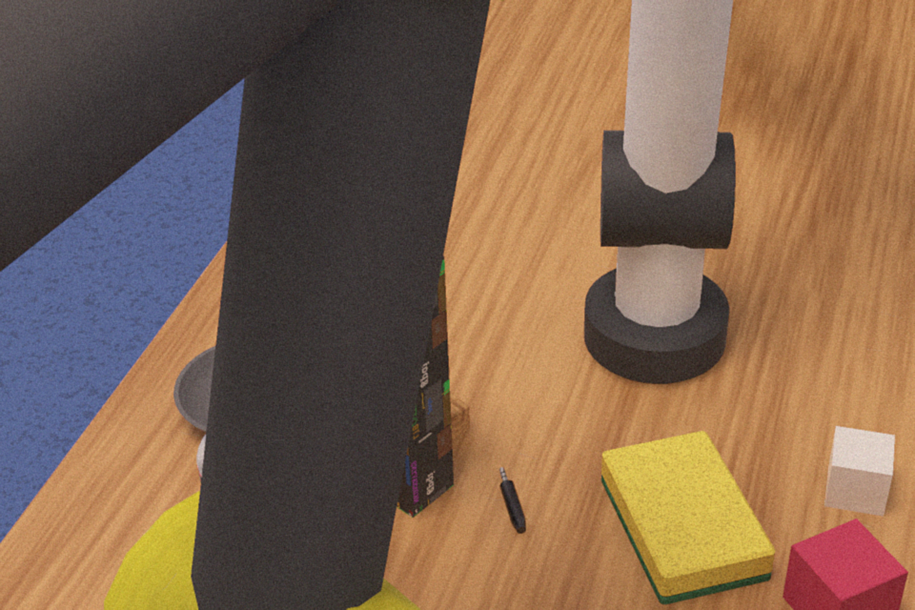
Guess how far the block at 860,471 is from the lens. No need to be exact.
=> 83 centimeters.
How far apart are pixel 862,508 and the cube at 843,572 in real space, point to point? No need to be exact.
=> 10 centimeters.
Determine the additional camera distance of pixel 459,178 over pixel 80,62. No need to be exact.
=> 76 centimeters.
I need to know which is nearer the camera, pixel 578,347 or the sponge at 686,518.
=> The sponge at 686,518.
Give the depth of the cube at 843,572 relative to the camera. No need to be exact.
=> 76 centimeters.
